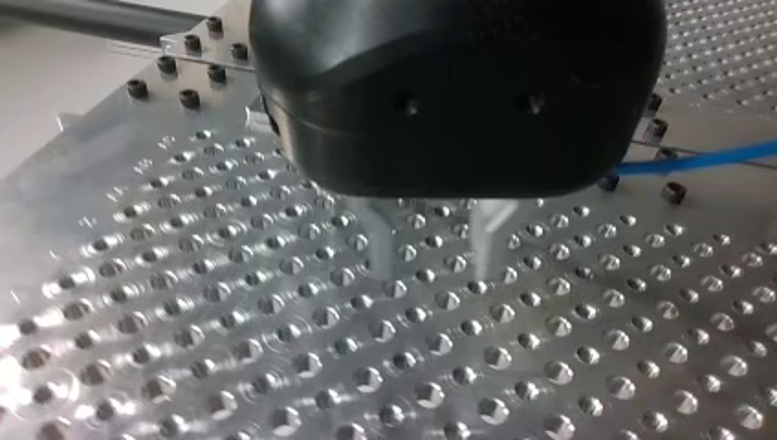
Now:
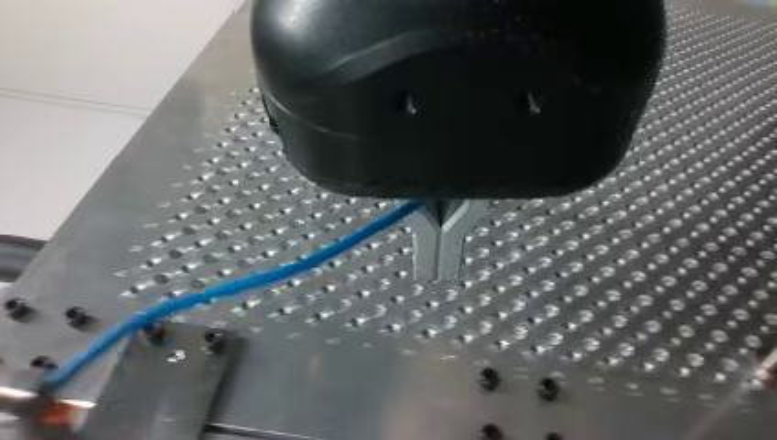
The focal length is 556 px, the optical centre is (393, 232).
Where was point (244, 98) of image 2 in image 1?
out of view
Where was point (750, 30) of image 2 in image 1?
out of view
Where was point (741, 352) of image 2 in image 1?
out of view
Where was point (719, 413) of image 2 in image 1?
out of view
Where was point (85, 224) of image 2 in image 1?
out of view
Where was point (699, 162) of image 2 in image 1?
out of view
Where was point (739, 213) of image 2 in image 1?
out of view
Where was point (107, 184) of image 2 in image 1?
out of view
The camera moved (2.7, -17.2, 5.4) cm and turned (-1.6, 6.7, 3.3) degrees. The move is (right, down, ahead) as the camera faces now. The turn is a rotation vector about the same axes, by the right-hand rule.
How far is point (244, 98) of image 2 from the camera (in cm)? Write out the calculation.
Same point in image 1: out of view, so can't triangulate
Depth ≈ 45.2 cm
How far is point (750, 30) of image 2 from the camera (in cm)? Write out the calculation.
Same point in image 1: out of view, so can't triangulate
Depth ≈ 70.3 cm
